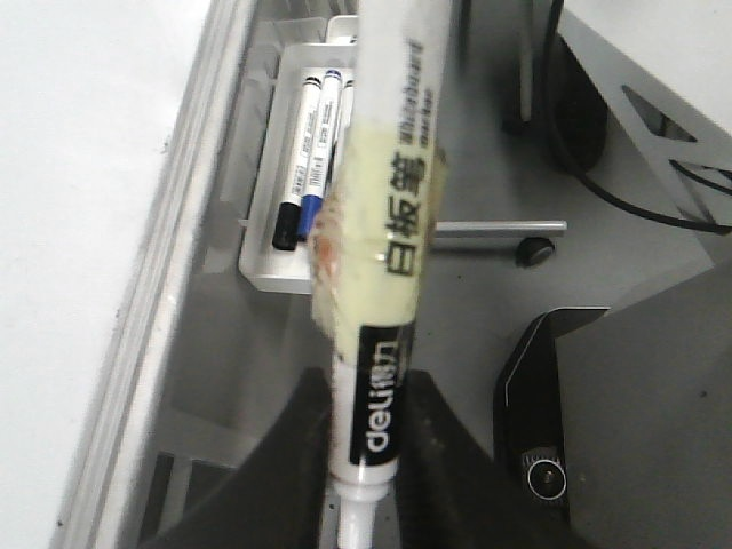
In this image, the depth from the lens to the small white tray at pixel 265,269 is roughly 0.373 m.
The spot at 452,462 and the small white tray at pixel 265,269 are 0.304 m apart.
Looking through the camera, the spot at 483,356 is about 0.990 m away.
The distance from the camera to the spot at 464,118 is 1.201 m.
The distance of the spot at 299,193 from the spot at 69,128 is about 0.209 m.
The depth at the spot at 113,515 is 0.161 m.
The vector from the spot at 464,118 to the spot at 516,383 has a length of 0.591 m.
